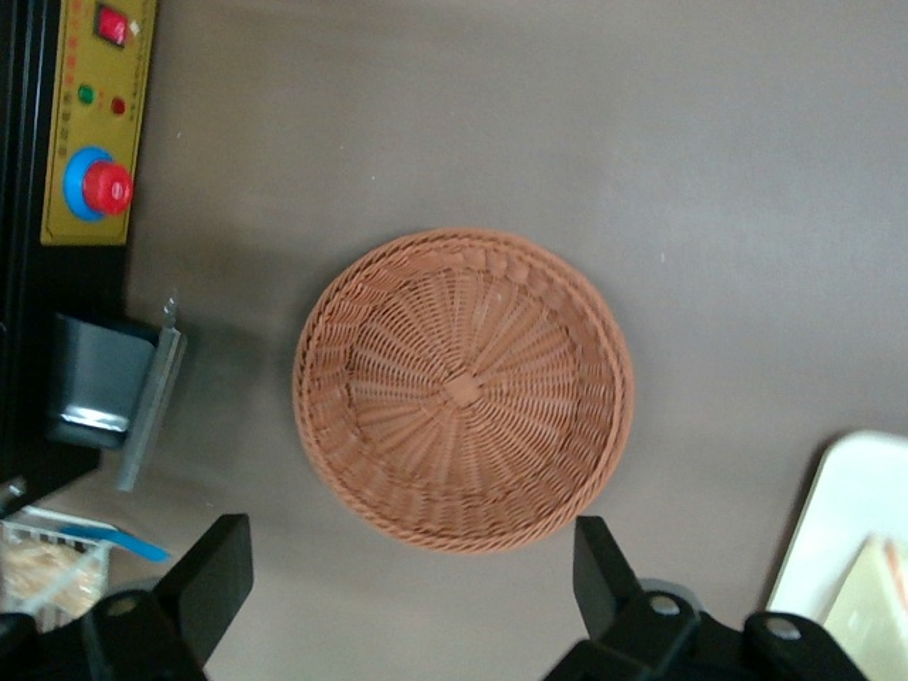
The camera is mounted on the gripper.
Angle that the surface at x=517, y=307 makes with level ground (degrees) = 2
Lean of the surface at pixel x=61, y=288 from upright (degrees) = 5
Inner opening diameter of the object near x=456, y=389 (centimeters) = 27.4
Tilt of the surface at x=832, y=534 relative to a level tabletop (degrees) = 1
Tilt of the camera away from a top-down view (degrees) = 13
